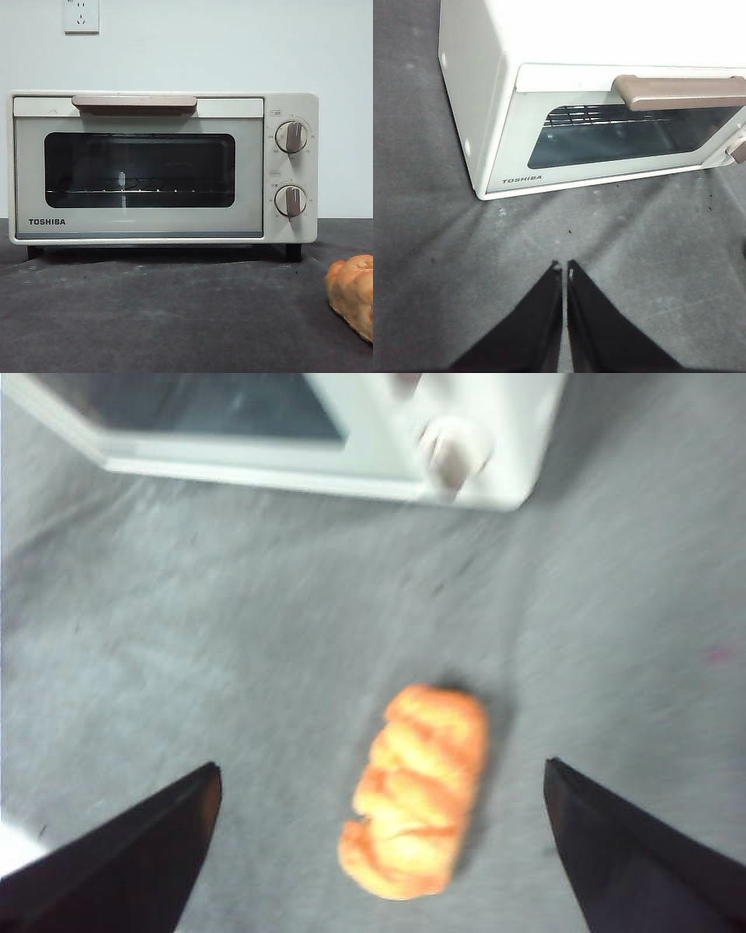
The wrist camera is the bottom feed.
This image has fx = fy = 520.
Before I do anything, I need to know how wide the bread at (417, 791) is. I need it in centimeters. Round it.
6 centimeters.

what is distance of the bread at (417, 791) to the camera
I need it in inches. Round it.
10 inches.

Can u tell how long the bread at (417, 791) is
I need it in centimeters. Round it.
11 centimeters.

